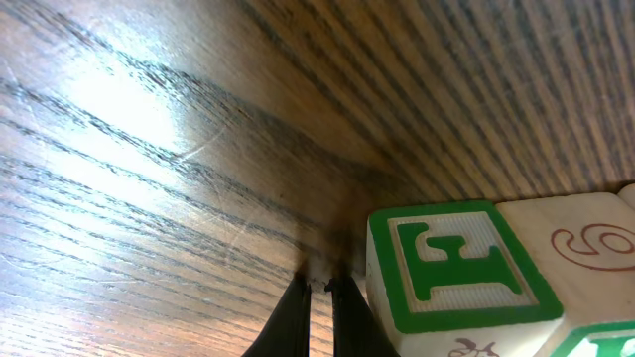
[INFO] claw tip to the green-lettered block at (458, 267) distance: 4 centimeters
